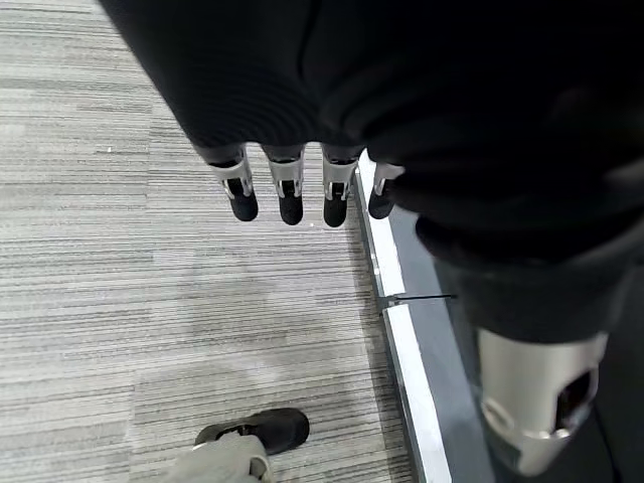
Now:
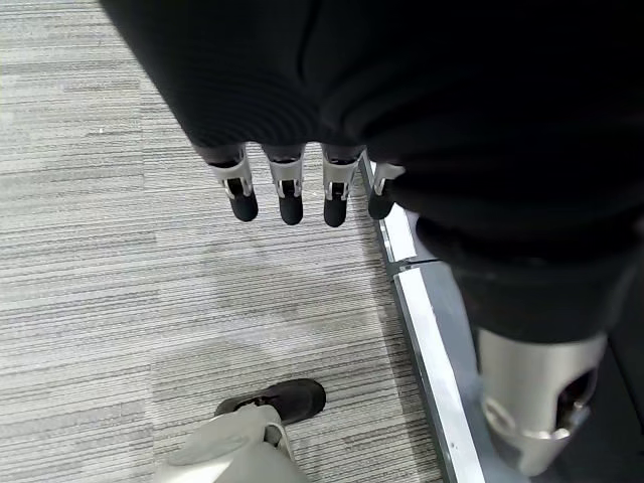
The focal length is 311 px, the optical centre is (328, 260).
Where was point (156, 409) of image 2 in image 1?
[136, 431]
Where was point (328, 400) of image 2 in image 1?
[311, 432]
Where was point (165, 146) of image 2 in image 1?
[171, 169]
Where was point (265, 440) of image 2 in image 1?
[250, 473]
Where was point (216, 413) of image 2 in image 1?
[198, 439]
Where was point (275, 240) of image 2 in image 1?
[269, 267]
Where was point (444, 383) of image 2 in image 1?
[425, 419]
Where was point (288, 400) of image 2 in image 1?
[271, 430]
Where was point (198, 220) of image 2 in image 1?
[197, 242]
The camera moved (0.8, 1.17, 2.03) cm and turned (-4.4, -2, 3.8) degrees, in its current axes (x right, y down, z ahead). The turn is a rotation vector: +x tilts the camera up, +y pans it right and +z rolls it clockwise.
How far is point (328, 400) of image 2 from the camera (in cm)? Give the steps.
Same point in image 1: (311, 432)
Lens distortion: small
With the camera's turn undone = (311, 432) rotated by (4.4, 2, -3.8) degrees = (333, 402)
Disparity in x = 333 - 328 = 5 px, too small to triangulate
Depth by eye: about 55.8 cm
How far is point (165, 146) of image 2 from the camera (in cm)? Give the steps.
Same point in image 1: (171, 169)
Lens distortion: small
With the camera's turn undone = (171, 169) rotated by (4.4, 2, -3.8) degrees = (174, 155)
Disparity in x = 174 - 165 = 9 px, too small to triangulate
Depth by eye: about 66.1 cm
